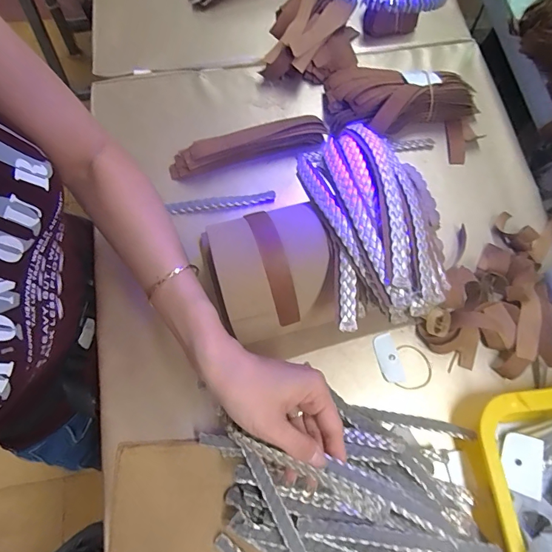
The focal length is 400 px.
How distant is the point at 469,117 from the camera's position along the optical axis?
1.619 ft

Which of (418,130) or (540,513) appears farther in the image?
(418,130)

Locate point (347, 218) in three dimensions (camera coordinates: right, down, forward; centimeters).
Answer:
(5.8, -4.7, 32.4)

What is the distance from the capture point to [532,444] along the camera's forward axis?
0.379m

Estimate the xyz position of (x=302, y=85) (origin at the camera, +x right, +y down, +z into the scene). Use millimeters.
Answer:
(35, -249, 519)

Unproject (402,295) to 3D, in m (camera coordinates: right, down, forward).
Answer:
(0.096, 0.014, 0.300)

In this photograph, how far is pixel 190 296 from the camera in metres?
0.318

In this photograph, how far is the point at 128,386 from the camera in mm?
403

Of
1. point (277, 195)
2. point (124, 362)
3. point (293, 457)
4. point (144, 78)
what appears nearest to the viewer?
point (293, 457)

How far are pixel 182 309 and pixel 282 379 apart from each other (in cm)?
9.6

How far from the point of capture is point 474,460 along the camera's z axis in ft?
1.249

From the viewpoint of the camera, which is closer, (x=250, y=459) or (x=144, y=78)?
(x=250, y=459)

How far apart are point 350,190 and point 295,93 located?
26.1cm

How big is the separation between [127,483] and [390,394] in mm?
268

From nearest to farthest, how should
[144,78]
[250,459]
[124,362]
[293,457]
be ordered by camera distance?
[293,457] → [250,459] → [124,362] → [144,78]

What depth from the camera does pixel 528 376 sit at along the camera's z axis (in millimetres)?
410

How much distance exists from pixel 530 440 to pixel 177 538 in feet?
1.123

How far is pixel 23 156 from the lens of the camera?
0.260m

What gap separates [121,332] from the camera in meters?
0.421

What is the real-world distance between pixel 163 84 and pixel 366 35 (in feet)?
0.939

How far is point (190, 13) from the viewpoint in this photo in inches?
22.16

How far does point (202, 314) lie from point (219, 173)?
216 millimetres

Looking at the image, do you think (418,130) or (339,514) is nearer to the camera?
(339,514)
